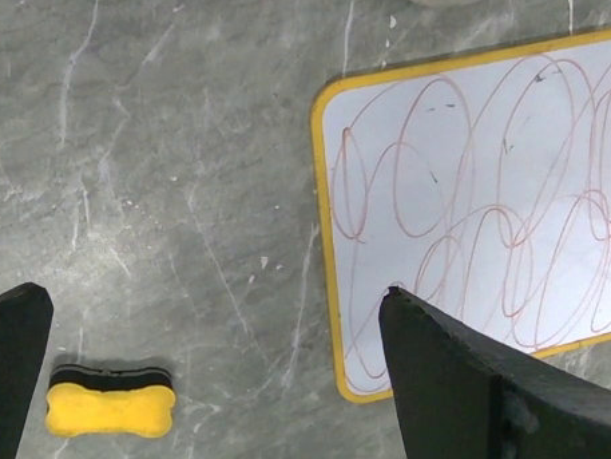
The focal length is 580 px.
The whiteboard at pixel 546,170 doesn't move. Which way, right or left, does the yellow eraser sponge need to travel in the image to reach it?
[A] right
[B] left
[A] right
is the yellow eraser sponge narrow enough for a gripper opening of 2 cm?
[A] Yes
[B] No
[B] No
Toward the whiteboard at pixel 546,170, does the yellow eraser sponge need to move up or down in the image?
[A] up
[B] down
[A] up
